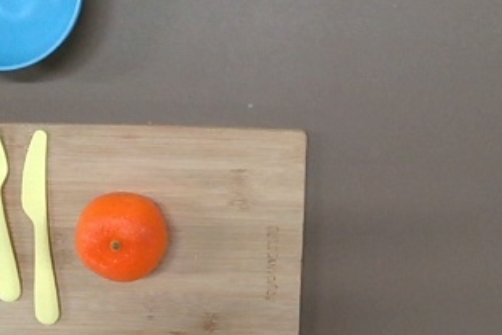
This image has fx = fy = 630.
Which would more easily pass through a narrow gap, the cutting board near column 211, row 321 or the orange near column 121, row 226? The orange.
Which item needs only a narrow doorway for the arm to carry it through, the orange near column 121, row 226 or the cutting board near column 211, row 321? The orange.
